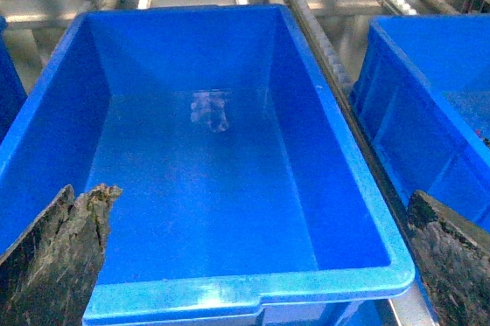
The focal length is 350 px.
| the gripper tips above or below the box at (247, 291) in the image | Above. |
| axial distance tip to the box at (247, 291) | 6.9 centimeters. |
